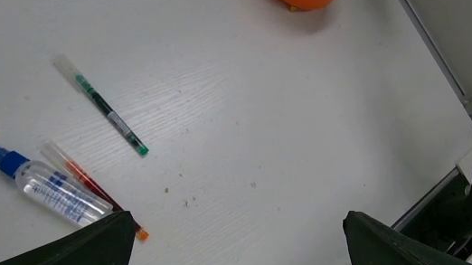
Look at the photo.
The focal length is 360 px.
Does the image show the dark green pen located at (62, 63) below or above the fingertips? Above.
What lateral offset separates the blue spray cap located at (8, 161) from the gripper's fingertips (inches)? Left: 8.7 in.
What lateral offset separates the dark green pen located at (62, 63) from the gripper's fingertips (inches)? Left: 8.0 in.
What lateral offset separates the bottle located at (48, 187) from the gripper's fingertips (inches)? Left: 7.4 in.
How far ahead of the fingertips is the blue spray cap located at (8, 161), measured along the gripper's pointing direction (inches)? 5.4 in.
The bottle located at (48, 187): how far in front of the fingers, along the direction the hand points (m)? 0.124 m.
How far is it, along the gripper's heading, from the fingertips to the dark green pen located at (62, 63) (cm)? 26.2 cm.
